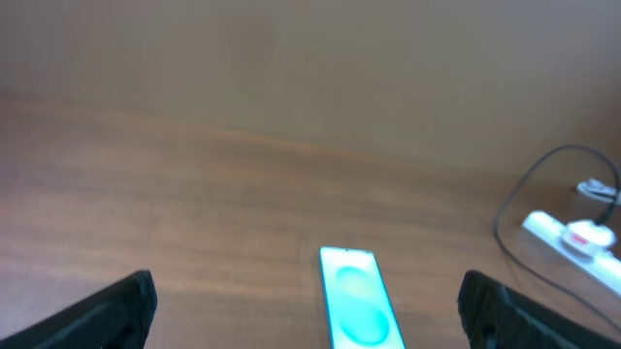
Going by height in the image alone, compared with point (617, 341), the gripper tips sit higher.
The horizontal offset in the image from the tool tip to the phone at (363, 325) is 49 mm right.
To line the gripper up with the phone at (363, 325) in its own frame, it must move 181 mm down.
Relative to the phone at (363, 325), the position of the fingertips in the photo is higher.
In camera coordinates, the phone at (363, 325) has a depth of 291 mm.
